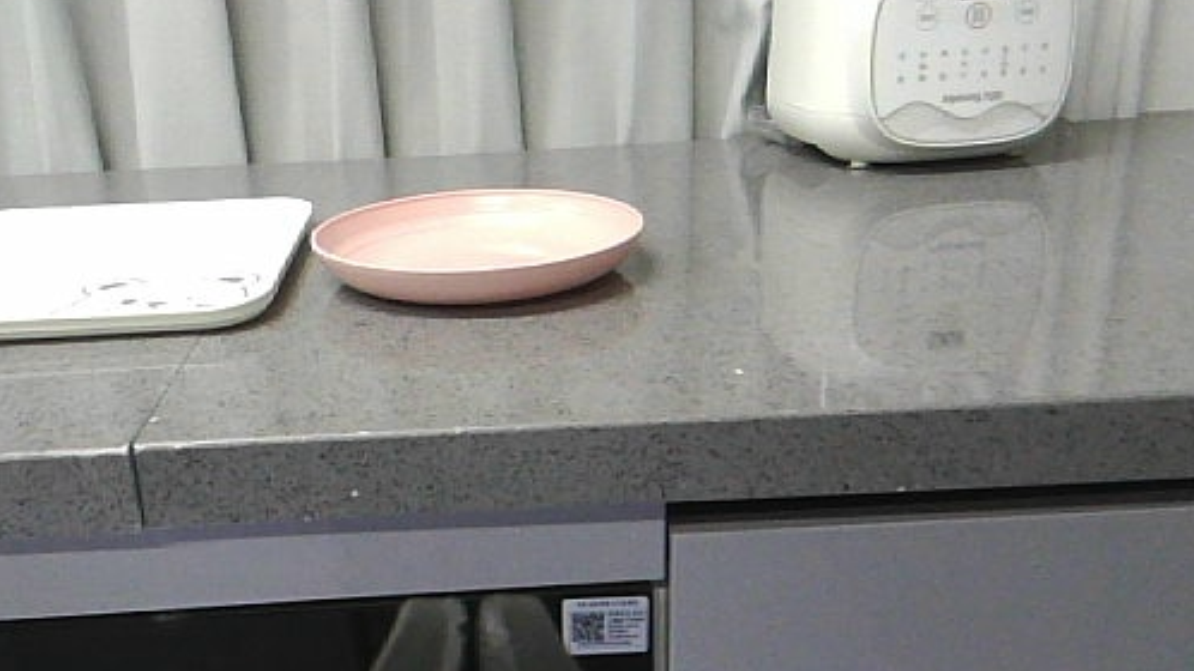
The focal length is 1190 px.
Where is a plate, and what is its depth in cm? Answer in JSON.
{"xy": [514, 245], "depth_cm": 75.0}
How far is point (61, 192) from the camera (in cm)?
101.7
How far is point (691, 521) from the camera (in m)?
0.535
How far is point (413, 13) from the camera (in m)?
1.081
